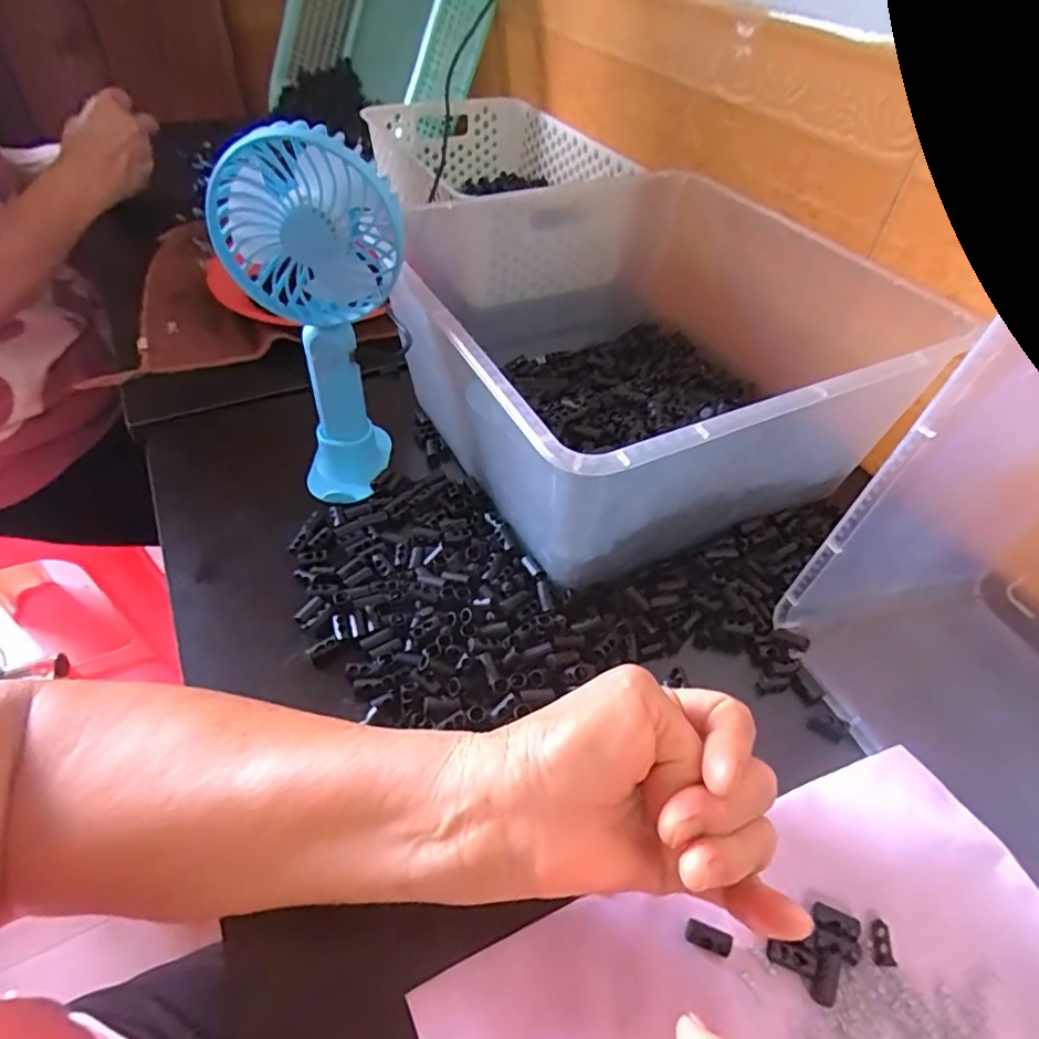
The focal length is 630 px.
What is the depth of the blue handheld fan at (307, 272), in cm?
38.3
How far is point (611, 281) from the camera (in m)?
0.412
